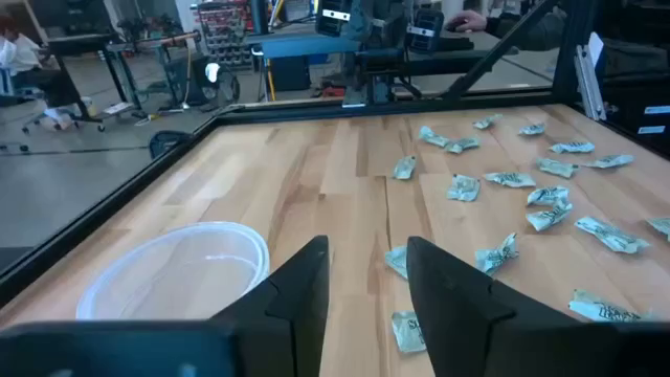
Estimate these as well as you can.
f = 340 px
Is the separation between the paper at [620, 241] and the tool tip below 100 millimeters?
1) No
2) Yes
Answer: 1
